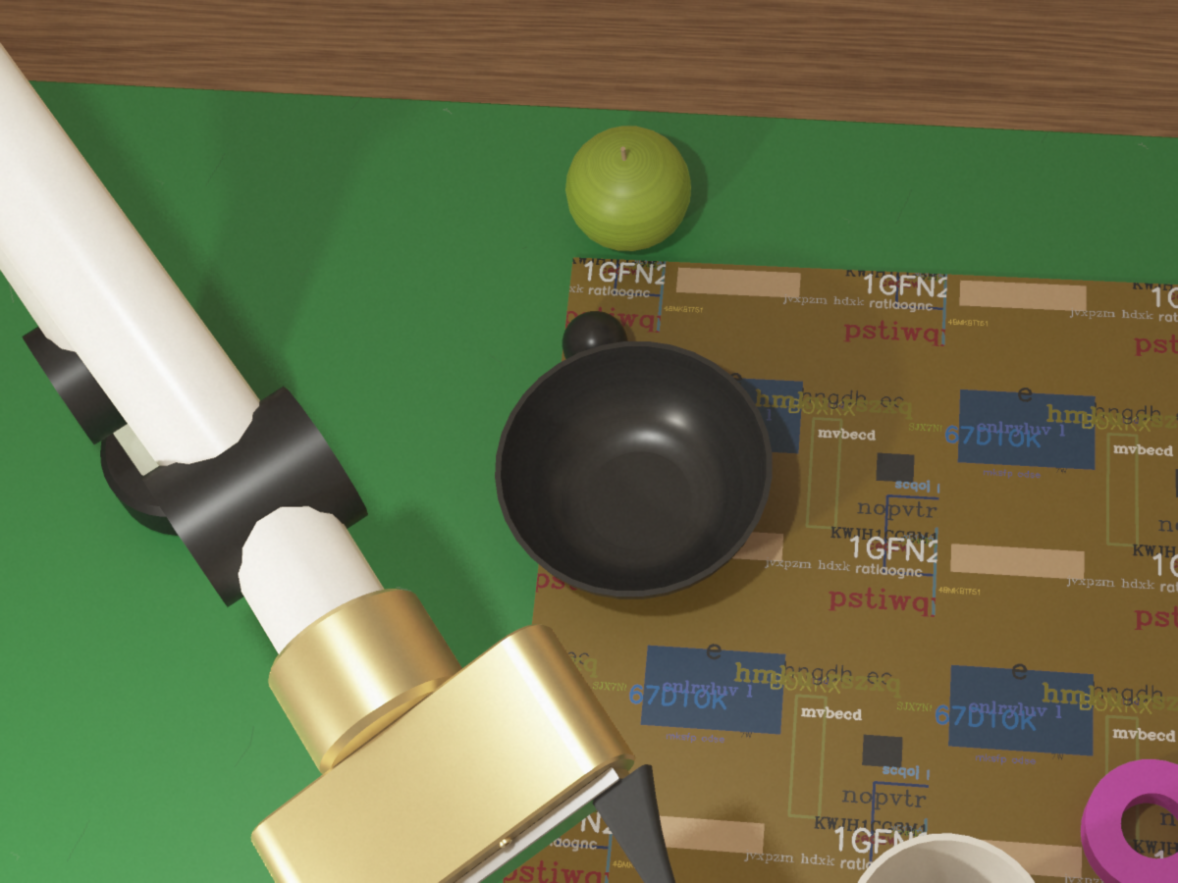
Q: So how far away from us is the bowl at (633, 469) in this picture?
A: 1.177 m.
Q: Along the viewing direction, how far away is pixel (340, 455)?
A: Depth: 1.202 m.
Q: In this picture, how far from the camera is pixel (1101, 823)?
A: Close to 1.065 m.
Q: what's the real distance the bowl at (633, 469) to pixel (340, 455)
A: approx 0.160 m
